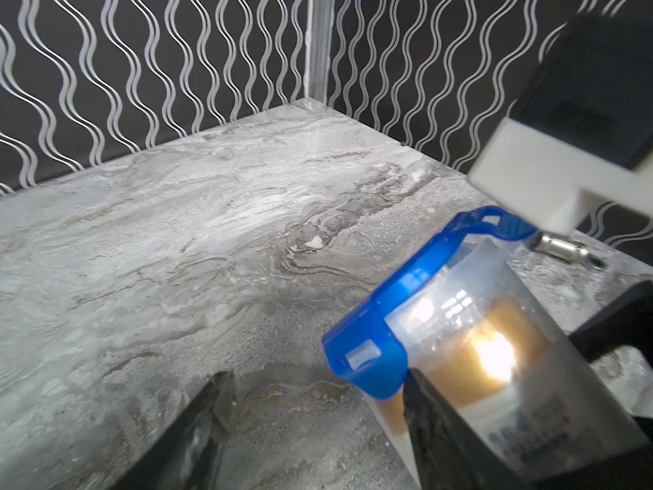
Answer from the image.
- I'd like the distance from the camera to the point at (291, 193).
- 0.379 meters
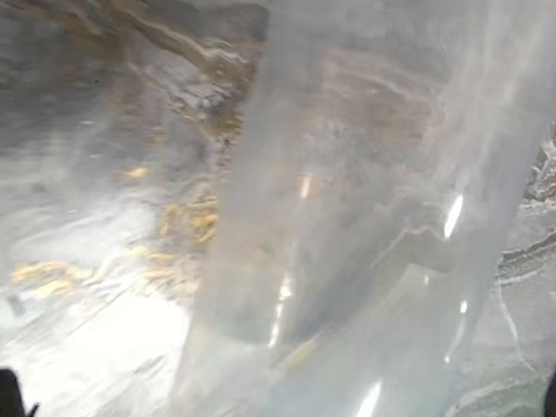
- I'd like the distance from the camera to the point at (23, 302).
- 0.169 meters
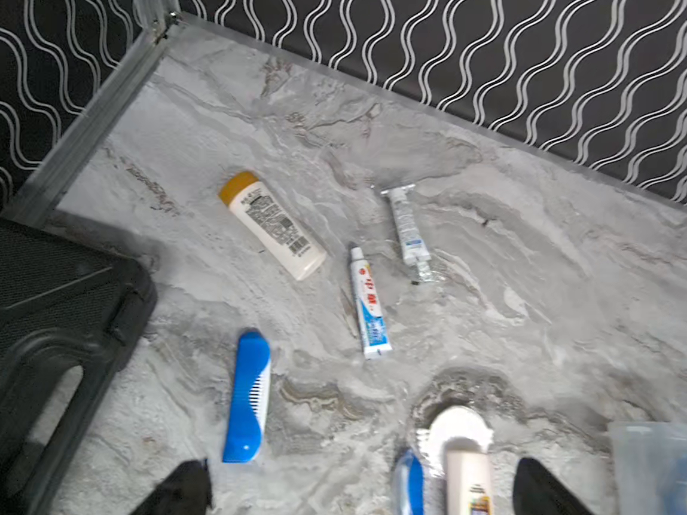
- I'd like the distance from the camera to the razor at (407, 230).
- 0.428 meters
